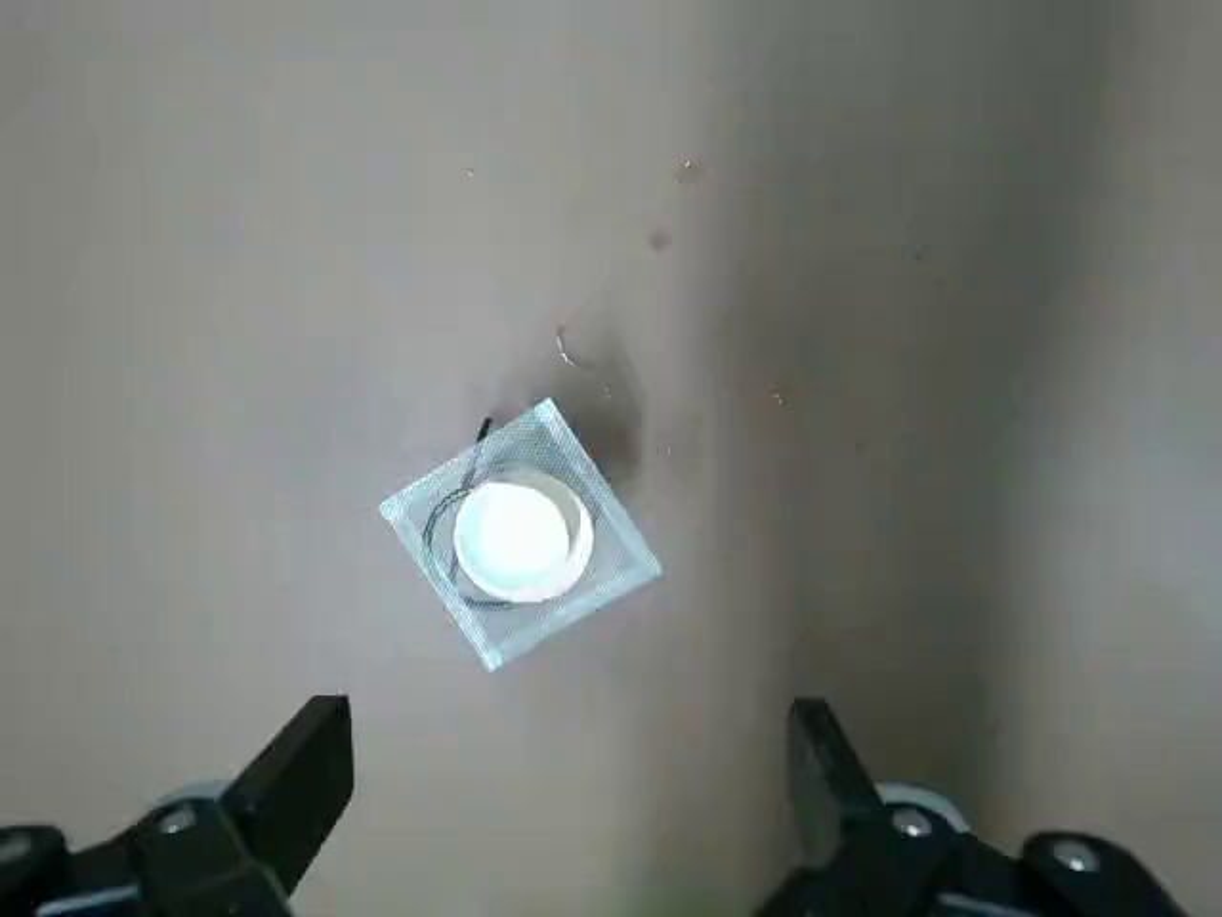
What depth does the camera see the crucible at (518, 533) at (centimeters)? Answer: That's 43.0 cm.
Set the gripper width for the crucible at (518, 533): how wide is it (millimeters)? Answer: About 80 mm.
